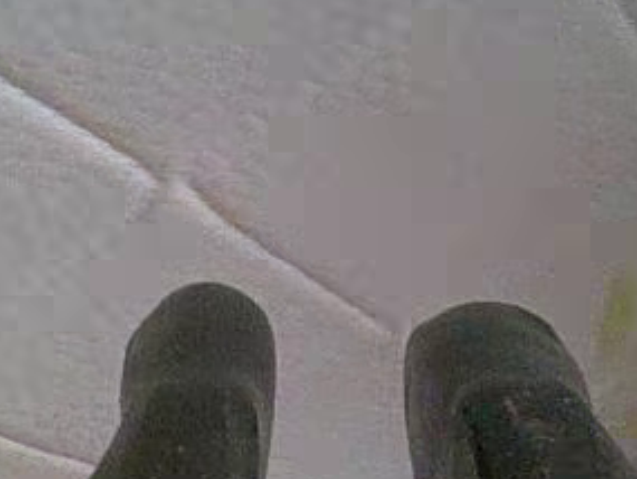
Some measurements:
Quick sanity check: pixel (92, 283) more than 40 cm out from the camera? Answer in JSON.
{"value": false}
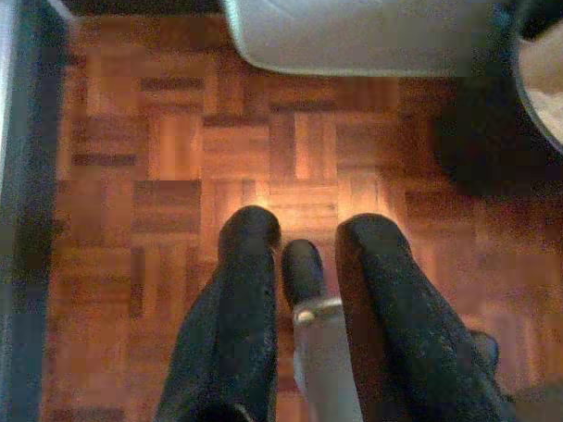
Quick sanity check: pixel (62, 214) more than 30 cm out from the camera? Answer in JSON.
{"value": true}
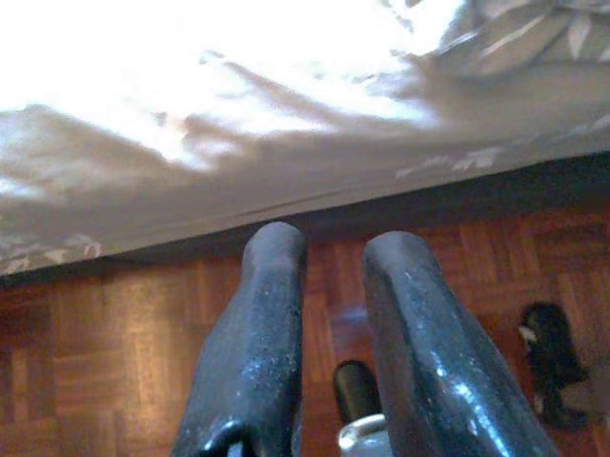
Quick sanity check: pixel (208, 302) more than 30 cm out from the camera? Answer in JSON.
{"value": true}
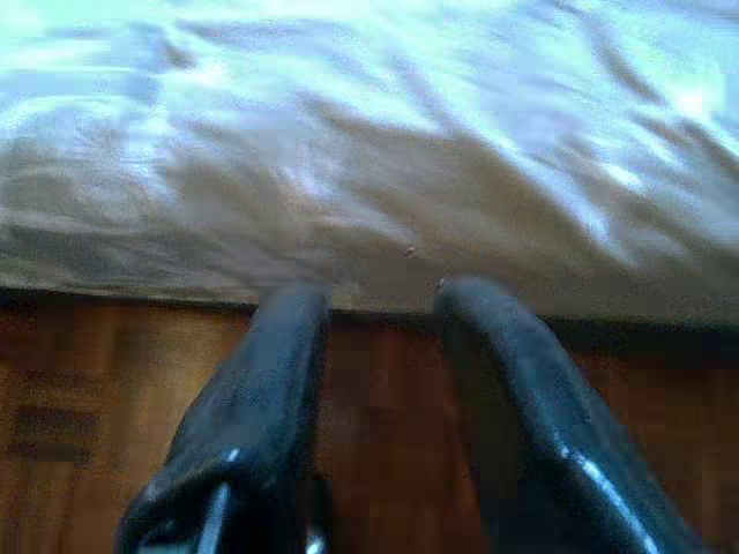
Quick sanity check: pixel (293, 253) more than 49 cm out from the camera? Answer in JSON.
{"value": false}
